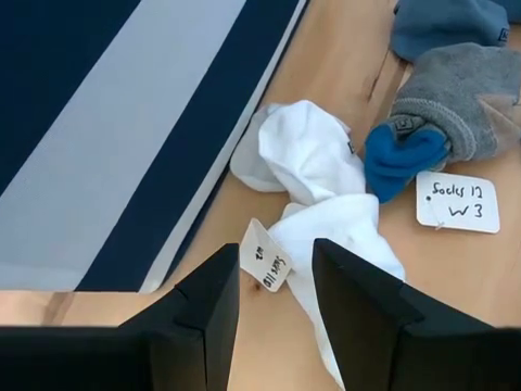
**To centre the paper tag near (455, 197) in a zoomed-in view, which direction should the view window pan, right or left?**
Right.

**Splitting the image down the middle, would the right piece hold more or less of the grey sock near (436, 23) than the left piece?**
More.

